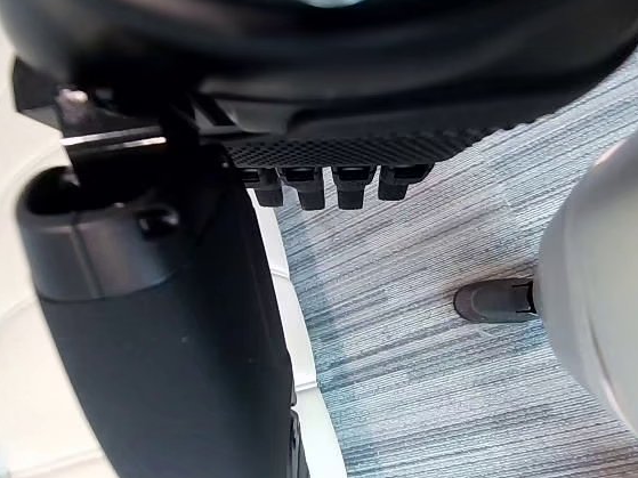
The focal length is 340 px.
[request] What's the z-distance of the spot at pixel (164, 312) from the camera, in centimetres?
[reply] 4.4 centimetres
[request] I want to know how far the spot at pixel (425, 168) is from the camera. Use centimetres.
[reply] 10.9 centimetres
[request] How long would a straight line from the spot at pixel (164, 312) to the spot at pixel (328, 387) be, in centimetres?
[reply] 65.1 centimetres
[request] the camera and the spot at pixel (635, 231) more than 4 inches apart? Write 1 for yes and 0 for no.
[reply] 1
